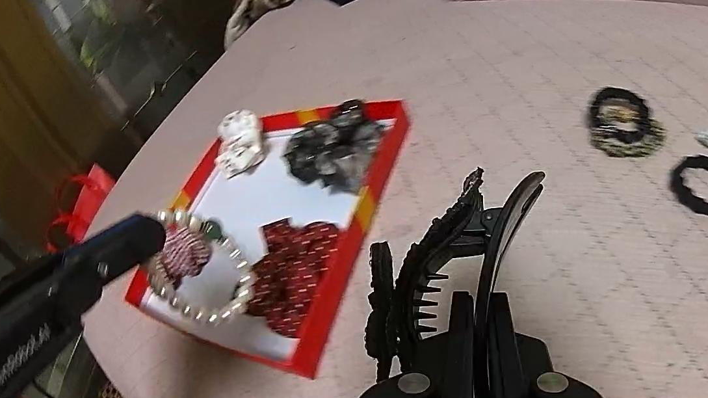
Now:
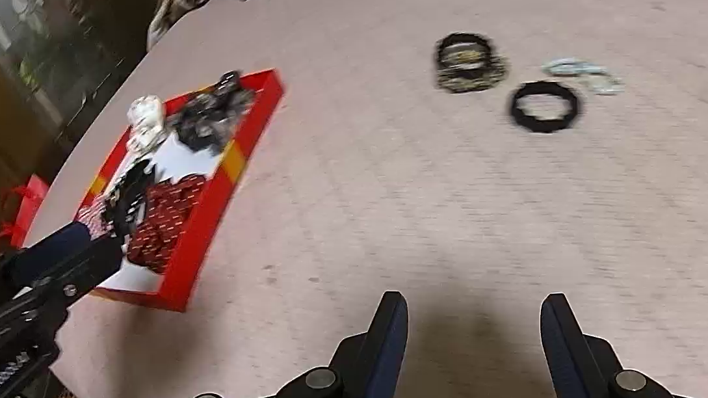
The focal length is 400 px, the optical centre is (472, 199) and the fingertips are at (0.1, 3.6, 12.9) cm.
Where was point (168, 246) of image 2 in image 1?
[300, 310]
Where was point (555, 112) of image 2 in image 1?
out of view
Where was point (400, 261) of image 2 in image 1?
[579, 350]
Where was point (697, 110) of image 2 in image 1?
out of view
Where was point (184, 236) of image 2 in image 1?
[317, 299]
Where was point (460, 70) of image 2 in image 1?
[619, 131]
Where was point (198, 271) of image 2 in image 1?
[329, 334]
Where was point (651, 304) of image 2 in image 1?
out of view
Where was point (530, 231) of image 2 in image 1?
[702, 324]
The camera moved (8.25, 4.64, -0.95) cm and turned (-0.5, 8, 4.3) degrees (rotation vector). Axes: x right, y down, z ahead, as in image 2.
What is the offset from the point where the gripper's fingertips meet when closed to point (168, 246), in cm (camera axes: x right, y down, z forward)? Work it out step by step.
In image 1: (300, 310)
Lens distortion: significant, but it mostly cancels in the depth
Without the rotation = (300, 310) rotated by (0.5, -8, -4.3) degrees = (239, 330)
Disparity in y = 330 - 246 = 84 px
Pixels from centre = 330 - 199 = 131 px
Depth = (focal length × move down - pixels from centre × move ahead) / disparity = (400 × 4.64 - 131 × (-0.95)) / 84 = (1856 - (-124.45)) / 84 = 1980.45 / 84 = 23.6 cm
Right of the camera ≈ -22.9 cm
Down from the camera ≈ 3.6 cm
Offset = (right, down, depth) - fingertips = (-22.9, 3.6, 23.6) - (0.1, 3.6, 12.9) = (-23.0, 0.0, 10.7) cm
Between the fingers? no
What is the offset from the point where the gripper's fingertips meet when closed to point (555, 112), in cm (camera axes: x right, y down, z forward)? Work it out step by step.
In image 1: out of view, so can't triangulate
Estimated depth ≈ 30.0 cm
Right of the camera ≈ 6.4 cm
Down from the camera ≈ -6.7 cm
Offset = (right, down, depth) - fingertips = (6.4, -6.7, 30.0) - (0.1, 3.6, 12.9) = (6.3, -10.3, 17.1) cm
Between the fingers? no
